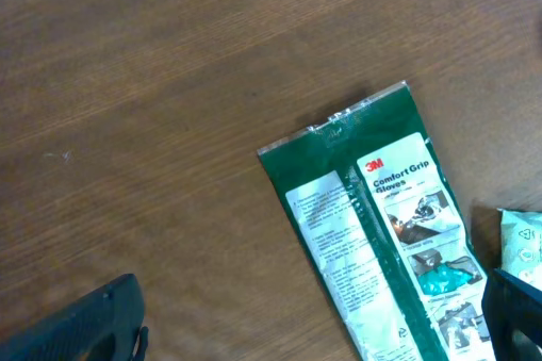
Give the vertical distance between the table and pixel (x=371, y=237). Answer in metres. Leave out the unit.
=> 0.018
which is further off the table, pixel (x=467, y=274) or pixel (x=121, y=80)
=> pixel (x=467, y=274)
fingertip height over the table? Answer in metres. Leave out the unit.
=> 0.220
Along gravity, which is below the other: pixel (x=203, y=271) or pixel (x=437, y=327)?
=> pixel (x=203, y=271)
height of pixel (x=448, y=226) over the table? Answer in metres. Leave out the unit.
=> 0.028
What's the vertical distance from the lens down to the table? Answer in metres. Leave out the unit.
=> 0.316
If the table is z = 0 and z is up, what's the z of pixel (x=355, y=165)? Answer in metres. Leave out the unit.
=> 0.017
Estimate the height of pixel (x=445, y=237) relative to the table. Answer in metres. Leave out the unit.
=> 0.027
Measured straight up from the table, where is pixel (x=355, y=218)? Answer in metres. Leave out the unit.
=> 0.016
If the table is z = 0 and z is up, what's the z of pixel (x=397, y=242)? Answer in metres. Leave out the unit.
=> 0.021
